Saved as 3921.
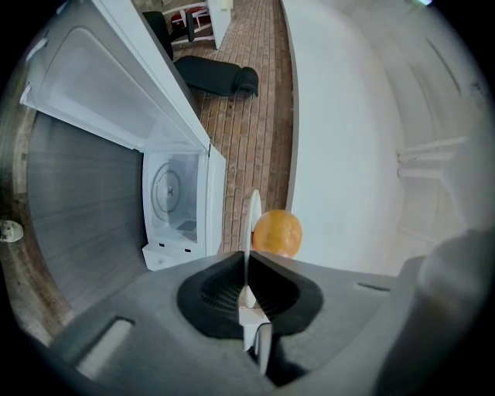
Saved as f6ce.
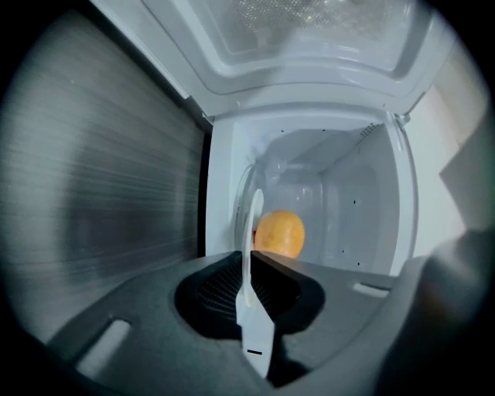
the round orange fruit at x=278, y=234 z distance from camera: 118 millimeters
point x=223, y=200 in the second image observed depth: 112 millimeters
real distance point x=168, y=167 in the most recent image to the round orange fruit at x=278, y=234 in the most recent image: 129 millimeters
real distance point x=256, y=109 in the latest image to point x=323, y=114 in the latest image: 69 millimeters
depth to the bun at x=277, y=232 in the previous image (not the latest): 119 millimeters
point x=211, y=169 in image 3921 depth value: 353 millimeters
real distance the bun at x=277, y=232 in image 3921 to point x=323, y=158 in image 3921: 781 millimeters
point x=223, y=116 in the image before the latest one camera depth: 732 millimeters
